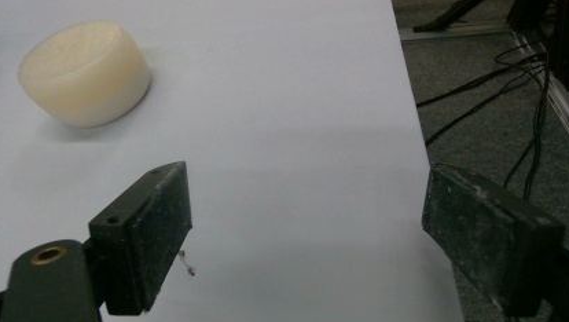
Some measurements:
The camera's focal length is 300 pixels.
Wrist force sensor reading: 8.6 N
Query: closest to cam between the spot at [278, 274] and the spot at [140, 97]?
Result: The spot at [278, 274]
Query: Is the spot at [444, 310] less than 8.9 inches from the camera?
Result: Yes
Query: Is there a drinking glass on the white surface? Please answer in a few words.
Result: No, there is not.
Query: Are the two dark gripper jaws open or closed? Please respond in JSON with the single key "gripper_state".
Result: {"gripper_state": "open"}
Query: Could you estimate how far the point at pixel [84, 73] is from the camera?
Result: 6.2 inches
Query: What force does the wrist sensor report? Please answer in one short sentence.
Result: The wrist force sensor reports 8.6 N.
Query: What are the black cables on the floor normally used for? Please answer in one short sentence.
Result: They are normally used to carry electrical power or data.
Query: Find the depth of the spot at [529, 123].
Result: 35.4 inches
